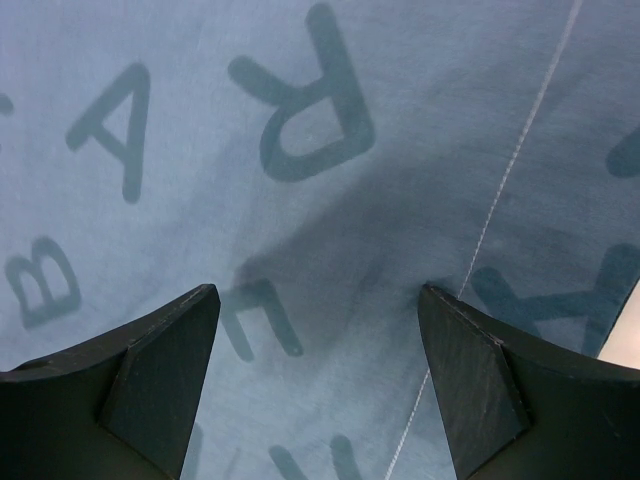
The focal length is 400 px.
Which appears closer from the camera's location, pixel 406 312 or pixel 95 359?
pixel 95 359

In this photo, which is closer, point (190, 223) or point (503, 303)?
point (503, 303)

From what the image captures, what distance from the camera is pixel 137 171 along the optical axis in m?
0.18

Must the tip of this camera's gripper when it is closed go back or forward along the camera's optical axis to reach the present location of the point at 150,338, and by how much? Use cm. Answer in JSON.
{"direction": "back", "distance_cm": 5.6}

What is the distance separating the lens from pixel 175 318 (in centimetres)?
10.8

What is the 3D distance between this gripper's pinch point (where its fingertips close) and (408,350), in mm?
42

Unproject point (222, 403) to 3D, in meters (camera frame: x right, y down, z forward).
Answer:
(-0.046, 0.080, 0.191)

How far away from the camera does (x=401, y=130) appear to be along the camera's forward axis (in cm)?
13.5

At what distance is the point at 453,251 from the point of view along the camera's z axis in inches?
5.42

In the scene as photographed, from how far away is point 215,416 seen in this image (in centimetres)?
19.5

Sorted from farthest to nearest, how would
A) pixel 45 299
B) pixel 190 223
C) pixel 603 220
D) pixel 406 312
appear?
pixel 45 299 → pixel 190 223 → pixel 406 312 → pixel 603 220

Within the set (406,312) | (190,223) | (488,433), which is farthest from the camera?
(190,223)

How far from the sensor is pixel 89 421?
0.07 m

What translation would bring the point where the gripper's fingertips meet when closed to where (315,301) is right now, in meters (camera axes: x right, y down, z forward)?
(-0.001, 0.005, 0.012)

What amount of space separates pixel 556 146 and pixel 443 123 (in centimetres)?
3.5

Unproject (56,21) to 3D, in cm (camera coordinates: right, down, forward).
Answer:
(-11.9, -9.9, 17.8)

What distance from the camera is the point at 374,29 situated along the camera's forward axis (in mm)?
132

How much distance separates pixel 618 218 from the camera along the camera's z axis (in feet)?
0.39

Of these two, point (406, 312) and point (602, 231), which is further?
point (406, 312)

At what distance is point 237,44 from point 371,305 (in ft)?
0.37

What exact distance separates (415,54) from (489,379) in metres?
0.10

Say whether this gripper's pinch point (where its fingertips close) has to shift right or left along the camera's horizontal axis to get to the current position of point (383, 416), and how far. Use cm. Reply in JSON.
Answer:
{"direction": "right", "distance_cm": 2.7}

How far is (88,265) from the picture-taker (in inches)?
8.00

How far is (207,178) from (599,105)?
0.460 feet

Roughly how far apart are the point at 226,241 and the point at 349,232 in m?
0.06

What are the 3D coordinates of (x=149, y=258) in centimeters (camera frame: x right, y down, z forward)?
(-8.0, 1.0, 18.8)

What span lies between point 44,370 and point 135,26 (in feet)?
0.49
